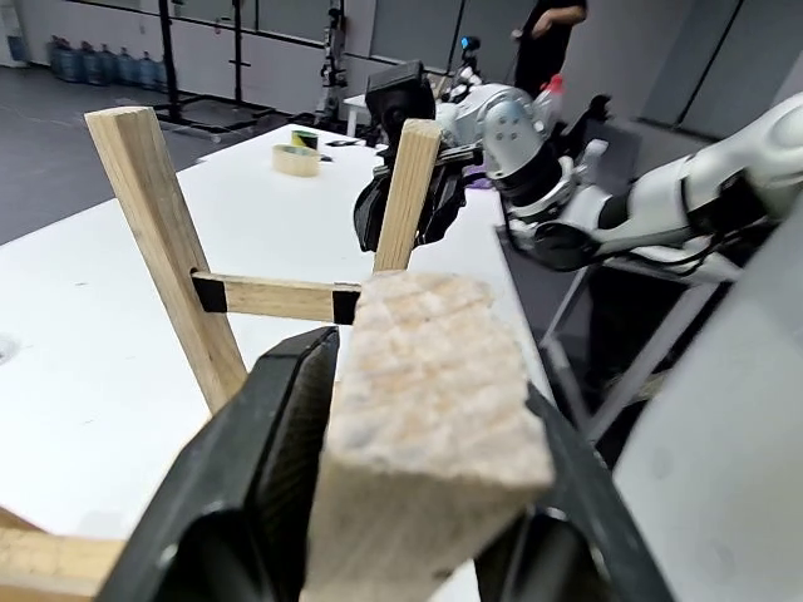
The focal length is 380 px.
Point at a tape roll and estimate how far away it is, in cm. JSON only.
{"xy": [299, 162], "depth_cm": 92.4}
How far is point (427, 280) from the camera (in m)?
0.084
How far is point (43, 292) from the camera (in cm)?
40.8
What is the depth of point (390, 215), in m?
0.205
